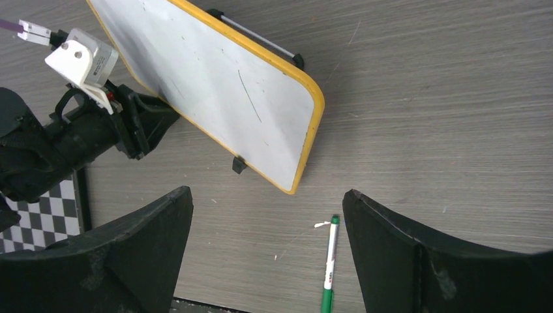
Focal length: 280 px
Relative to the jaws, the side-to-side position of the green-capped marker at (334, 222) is 3.3 inches to the right.
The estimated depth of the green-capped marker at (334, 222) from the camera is 14.4 inches.
